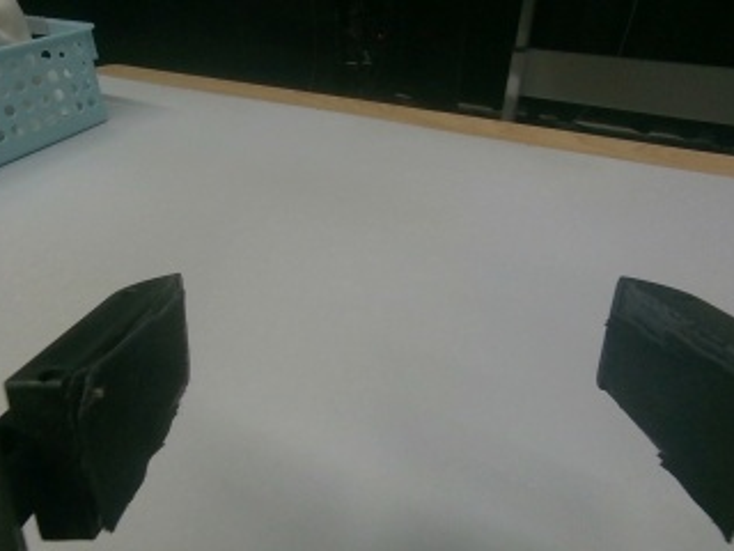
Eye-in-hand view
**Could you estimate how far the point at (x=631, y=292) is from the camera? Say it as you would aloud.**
eighty-six millimetres

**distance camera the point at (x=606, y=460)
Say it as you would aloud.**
one hundred eighty-nine millimetres

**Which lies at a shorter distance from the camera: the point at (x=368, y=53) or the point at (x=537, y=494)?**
the point at (x=537, y=494)

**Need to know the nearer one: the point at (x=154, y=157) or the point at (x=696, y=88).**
the point at (x=154, y=157)

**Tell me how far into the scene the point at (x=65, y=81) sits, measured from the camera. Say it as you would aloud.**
four hundred six millimetres

